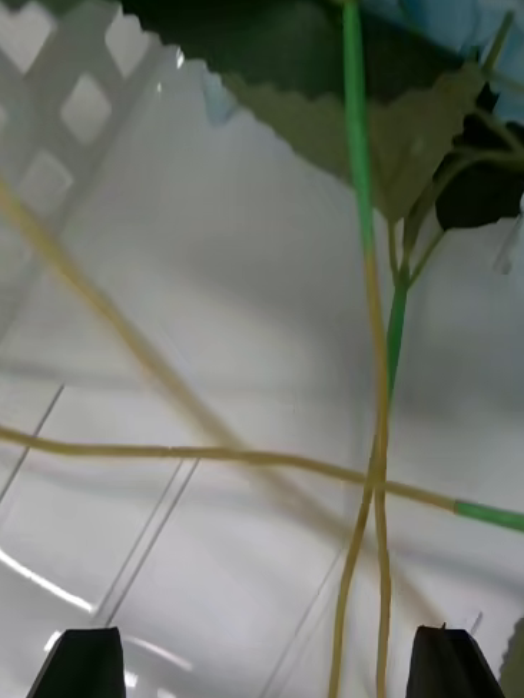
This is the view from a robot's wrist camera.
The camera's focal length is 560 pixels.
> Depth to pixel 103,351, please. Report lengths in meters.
about 0.187 m
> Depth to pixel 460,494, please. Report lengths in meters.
about 0.184 m
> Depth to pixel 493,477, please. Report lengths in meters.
about 0.184 m
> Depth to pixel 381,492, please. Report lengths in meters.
about 0.185 m
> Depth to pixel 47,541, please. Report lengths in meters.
about 0.183 m
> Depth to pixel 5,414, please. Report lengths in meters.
about 0.186 m
